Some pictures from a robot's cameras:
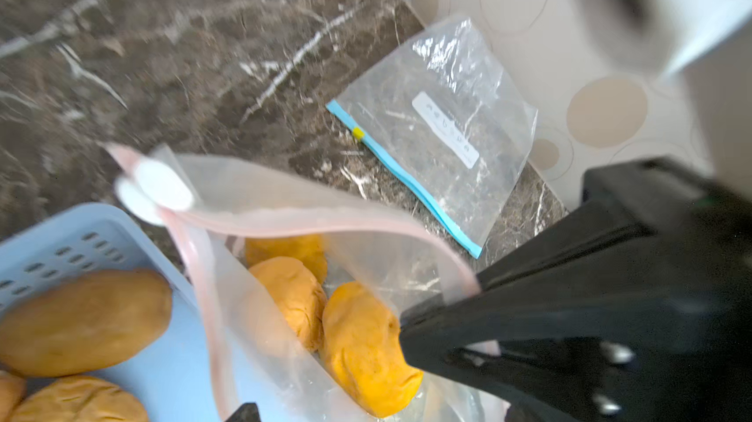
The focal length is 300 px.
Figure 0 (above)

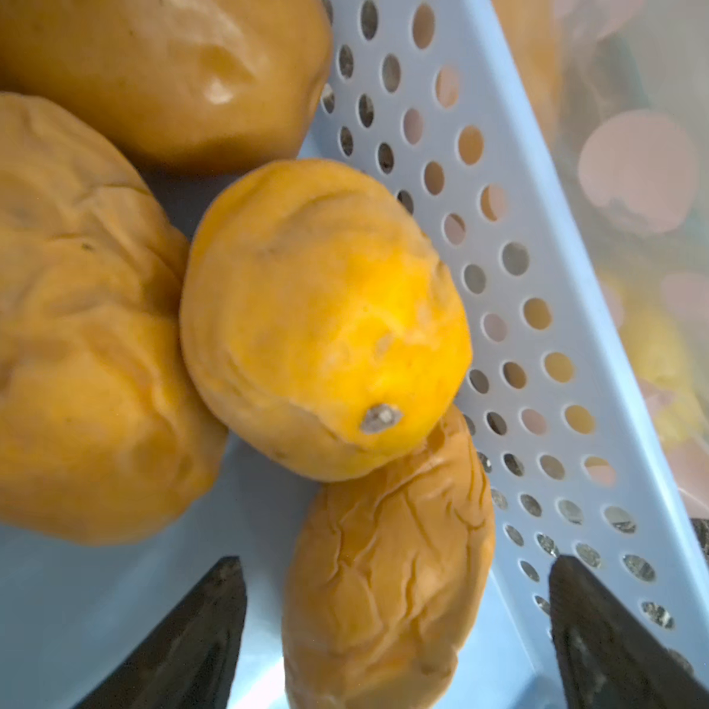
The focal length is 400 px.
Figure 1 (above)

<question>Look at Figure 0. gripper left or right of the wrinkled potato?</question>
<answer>right</answer>
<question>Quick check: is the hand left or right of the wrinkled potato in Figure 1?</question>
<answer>right</answer>
